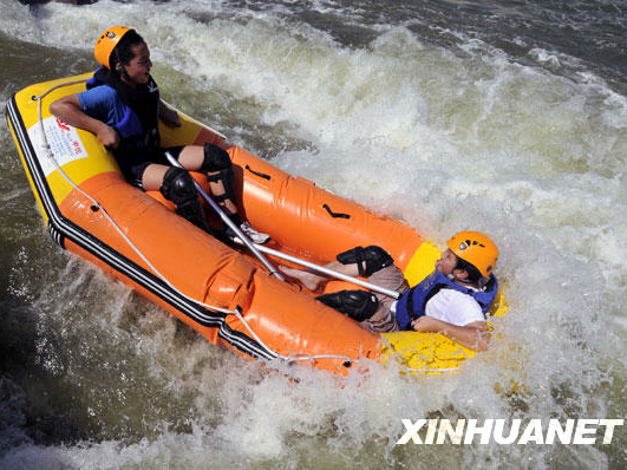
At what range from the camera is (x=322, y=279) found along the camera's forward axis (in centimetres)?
384

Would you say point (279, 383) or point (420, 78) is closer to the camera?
point (279, 383)

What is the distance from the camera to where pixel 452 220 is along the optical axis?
4.27 m

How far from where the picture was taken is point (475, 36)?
25.2ft

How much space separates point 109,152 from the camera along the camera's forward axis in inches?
145

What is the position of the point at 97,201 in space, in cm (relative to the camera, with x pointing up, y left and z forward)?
(21, 137, 334)

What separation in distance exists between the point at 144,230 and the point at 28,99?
5.18 ft

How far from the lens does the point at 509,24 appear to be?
8.15 metres

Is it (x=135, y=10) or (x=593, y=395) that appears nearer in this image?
(x=593, y=395)

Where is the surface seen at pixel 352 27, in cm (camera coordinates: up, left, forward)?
(306, -57, 785)

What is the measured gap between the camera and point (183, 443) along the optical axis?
310 cm

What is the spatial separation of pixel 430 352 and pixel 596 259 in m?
2.36

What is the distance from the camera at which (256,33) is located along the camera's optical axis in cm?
760

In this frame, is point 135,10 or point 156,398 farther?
point 135,10

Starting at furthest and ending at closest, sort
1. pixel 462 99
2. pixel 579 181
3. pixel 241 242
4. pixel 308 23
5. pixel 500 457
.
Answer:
pixel 308 23 > pixel 462 99 > pixel 579 181 > pixel 241 242 > pixel 500 457

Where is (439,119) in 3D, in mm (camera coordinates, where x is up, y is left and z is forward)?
(1308, -1434, 6067)

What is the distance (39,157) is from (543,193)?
172 inches

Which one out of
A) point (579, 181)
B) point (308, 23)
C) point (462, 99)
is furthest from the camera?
point (308, 23)

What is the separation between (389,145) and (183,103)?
2.53 m

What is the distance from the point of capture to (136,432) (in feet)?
10.3

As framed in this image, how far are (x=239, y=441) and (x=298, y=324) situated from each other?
2.55ft

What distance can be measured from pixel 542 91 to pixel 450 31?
209 centimetres

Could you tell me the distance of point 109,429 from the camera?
3.14m
